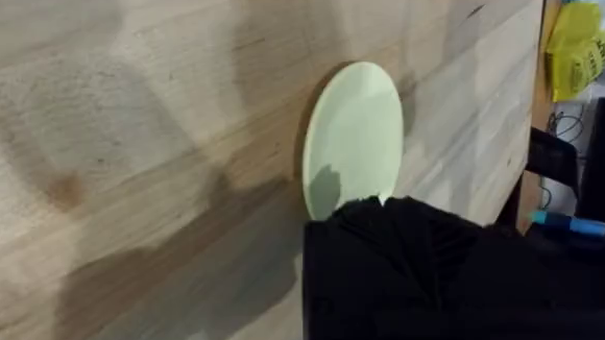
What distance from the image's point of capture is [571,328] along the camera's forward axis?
0.344ft

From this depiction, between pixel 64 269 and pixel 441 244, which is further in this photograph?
pixel 441 244

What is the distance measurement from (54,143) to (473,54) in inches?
15.83

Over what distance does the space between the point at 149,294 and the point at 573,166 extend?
125.8 cm

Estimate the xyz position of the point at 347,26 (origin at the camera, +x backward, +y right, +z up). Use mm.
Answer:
(-225, 26, 84)

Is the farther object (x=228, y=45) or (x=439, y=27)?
(x=439, y=27)

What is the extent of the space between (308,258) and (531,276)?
8.3cm

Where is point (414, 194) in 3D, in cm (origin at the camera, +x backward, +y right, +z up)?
(-34.3, 10.1, -2.2)

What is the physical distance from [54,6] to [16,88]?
0.03 meters

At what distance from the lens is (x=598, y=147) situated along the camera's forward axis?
5.913 feet

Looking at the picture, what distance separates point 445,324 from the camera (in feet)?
0.34

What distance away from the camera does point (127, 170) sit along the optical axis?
0.441ft

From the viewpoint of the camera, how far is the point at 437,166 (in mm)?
377

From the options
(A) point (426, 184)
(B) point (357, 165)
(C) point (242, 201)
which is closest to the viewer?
(C) point (242, 201)

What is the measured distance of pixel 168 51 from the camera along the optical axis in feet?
0.46

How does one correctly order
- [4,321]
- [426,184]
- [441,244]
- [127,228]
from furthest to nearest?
[426,184]
[441,244]
[127,228]
[4,321]

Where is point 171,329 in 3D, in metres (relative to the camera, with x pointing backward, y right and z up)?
(-0.159, -0.056, -0.068)

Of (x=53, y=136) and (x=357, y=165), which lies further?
(x=357, y=165)

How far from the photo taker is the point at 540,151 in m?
1.13

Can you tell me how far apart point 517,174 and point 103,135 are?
745 millimetres

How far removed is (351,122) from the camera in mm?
233

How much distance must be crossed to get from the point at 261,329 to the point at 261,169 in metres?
0.09

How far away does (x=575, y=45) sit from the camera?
1534 mm
